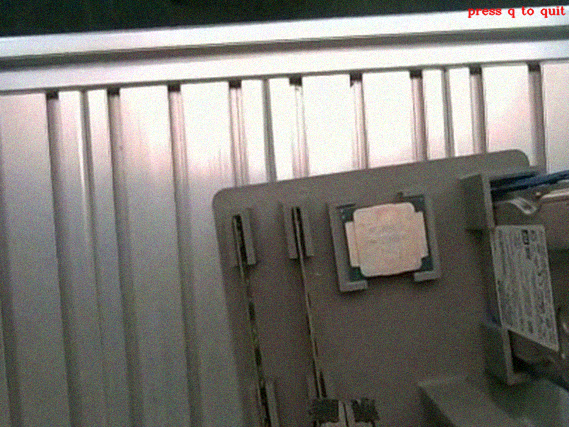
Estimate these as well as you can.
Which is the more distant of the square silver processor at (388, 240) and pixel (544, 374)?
The square silver processor at (388, 240) is deeper.

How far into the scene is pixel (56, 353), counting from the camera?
Somewhere near 14.3 inches.

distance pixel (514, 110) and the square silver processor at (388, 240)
~4.9 inches

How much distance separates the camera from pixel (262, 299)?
Depth: 14.0 inches.

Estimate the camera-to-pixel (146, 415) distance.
Approximately 14.2 inches.

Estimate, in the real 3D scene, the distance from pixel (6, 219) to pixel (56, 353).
Roughly 3.7 inches in a straight line.

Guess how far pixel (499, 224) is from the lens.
It's about 12.5 inches away.

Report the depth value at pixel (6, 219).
Around 14.4 inches.

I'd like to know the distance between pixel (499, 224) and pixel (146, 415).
Roughly 10.0 inches in a straight line.

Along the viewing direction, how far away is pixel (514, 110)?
Approximately 14.4 inches.

